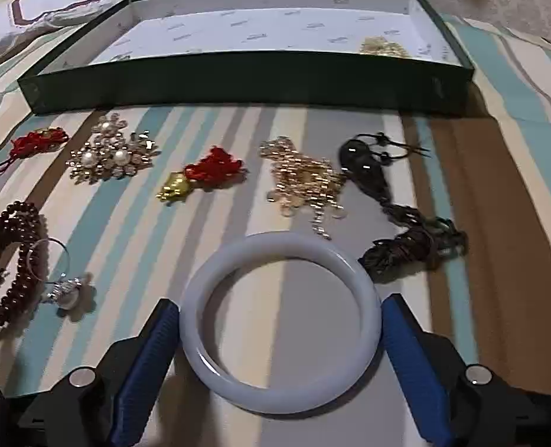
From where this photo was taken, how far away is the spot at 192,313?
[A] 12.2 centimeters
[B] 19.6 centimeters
[A]
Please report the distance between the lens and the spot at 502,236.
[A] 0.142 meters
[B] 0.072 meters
[A]
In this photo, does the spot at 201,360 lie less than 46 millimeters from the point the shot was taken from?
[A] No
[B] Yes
[A]
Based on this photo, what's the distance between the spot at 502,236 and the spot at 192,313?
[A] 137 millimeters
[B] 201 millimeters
[A]
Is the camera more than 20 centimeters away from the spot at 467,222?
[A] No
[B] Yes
[A]
